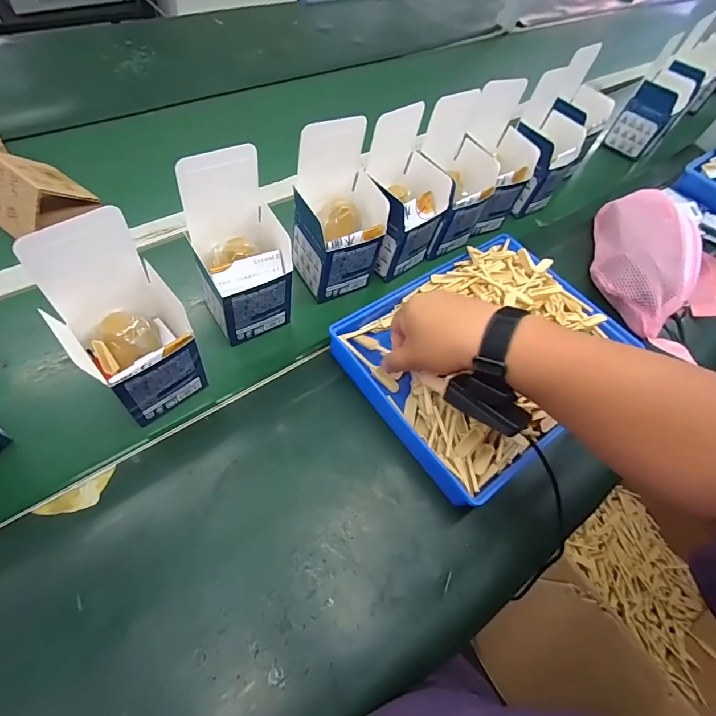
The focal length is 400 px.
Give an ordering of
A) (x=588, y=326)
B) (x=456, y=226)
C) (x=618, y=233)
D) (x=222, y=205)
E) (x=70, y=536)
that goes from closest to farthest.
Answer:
(x=70, y=536) < (x=222, y=205) < (x=588, y=326) < (x=456, y=226) < (x=618, y=233)

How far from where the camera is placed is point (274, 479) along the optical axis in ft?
1.260

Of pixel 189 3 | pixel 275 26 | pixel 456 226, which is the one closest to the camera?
pixel 456 226

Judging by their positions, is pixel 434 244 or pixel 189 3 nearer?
pixel 434 244

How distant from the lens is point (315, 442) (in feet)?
1.348

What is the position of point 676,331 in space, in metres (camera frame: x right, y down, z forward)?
(0.416, -0.036, 0.555)

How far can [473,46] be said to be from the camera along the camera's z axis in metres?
1.100

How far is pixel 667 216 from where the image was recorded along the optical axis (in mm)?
613

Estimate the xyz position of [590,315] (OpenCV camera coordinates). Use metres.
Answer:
(0.289, -0.054, 0.522)

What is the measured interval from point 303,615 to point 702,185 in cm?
93.4

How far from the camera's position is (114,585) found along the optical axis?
1.050ft

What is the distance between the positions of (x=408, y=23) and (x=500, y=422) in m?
1.166

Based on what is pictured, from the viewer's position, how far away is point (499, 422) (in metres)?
0.336

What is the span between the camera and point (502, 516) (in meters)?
0.409

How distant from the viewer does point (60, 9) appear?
1.473 meters

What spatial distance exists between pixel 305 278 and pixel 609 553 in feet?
2.452

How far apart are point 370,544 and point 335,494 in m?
0.055

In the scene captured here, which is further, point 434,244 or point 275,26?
point 275,26

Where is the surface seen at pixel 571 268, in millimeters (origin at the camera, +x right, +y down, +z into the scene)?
(318, -136, 622)

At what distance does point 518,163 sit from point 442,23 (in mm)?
760

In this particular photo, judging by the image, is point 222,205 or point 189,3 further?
point 189,3

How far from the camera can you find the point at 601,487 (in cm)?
42.7

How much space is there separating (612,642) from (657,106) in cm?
90.1
